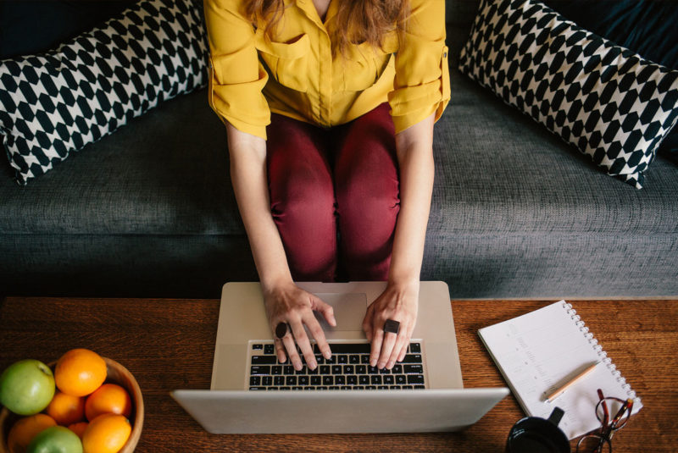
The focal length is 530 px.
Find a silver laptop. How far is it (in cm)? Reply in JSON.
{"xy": [340, 376], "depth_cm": 75.8}
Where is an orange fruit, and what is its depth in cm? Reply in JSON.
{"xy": [80, 372], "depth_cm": 65.0}
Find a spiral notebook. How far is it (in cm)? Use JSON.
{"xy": [554, 365], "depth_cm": 78.1}
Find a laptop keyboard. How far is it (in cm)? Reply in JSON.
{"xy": [334, 371], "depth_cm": 76.4}
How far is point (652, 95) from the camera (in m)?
1.02
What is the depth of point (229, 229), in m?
1.10
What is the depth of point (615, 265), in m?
1.16
